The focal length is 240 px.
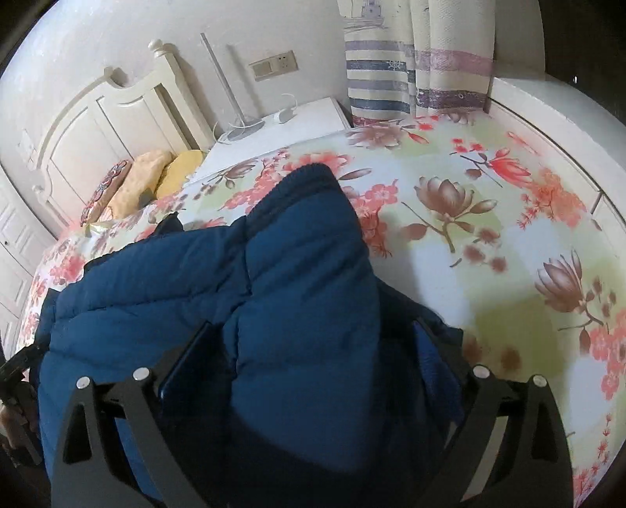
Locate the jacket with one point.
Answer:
[157, 305]

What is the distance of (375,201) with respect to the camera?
7.45 inches

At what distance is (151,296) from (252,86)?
94.0cm

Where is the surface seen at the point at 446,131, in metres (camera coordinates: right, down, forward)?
(0.160, -0.149, 0.228)

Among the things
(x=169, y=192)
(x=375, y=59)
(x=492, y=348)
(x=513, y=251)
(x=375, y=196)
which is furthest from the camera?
(x=169, y=192)

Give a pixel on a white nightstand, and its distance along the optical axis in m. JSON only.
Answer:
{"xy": [297, 121], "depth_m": 0.708}

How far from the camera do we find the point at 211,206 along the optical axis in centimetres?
25.5

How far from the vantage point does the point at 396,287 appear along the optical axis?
0.14 m

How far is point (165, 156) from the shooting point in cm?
85.2

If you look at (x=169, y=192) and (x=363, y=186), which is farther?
(x=169, y=192)

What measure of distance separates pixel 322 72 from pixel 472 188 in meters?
0.86

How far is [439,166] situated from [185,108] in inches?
38.47

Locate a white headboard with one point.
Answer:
(117, 117)

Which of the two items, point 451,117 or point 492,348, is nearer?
point 492,348

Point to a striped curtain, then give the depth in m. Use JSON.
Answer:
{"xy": [391, 78], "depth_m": 0.482}

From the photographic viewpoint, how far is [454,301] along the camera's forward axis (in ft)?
0.40

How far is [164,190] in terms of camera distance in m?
0.76

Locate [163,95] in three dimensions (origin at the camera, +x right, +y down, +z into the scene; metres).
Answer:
(-0.613, -0.662, 0.683)

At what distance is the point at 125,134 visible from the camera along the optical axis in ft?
2.50

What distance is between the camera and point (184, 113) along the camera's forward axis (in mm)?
755

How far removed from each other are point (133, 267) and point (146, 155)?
1029 mm
